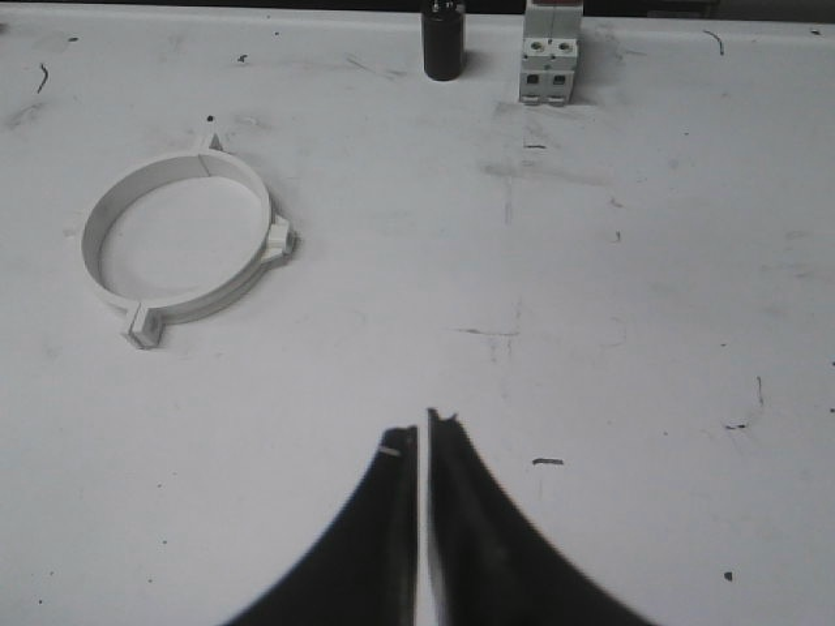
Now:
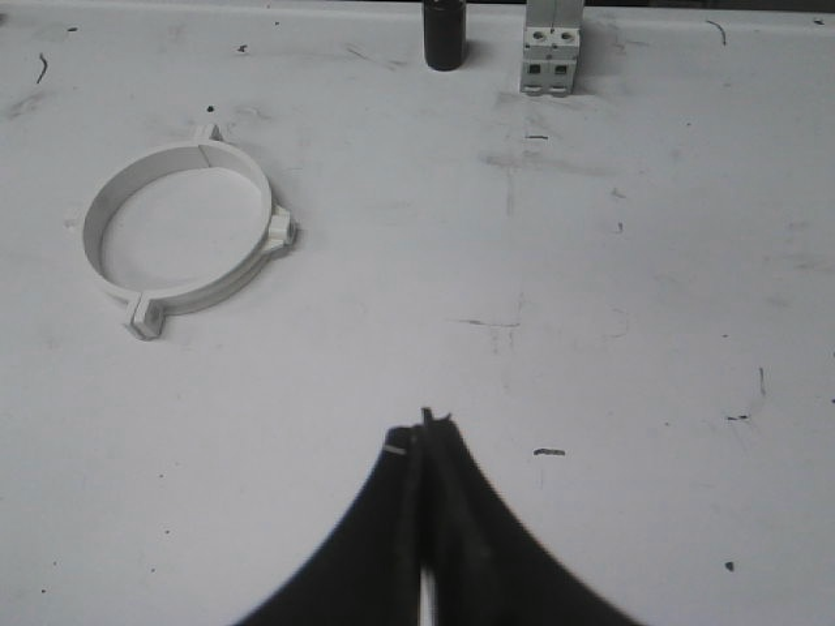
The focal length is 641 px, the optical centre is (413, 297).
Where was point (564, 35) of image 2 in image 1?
[562, 46]
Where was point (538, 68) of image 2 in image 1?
[536, 78]
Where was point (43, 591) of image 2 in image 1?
[41, 601]
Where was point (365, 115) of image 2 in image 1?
[364, 124]
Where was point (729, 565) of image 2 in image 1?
[728, 575]
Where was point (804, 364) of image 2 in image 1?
[802, 373]
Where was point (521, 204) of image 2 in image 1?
[519, 213]
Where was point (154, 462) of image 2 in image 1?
[152, 471]
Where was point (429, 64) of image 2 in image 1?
[428, 74]
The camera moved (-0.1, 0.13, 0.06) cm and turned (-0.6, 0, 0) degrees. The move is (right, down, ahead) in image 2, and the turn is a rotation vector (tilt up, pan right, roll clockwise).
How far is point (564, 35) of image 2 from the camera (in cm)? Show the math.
Match in image 1: (562, 46)
Lens distortion: small
With the camera's turn undone = (562, 46) rotated by (0.6, 0, 0) degrees = (563, 38)
Shift in y = 38 - 35 = 3 px, too small to triangulate
Estimated depth ≈ 42.0 cm
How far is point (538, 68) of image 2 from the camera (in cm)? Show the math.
Match in image 1: (536, 78)
Lens distortion: small
With the camera's turn undone = (536, 78) rotated by (0.6, 0, 0) degrees = (536, 70)
Shift in x = 536 - 538 = -2 px, too small to triangulate
Estimated depth ≈ 43.2 cm
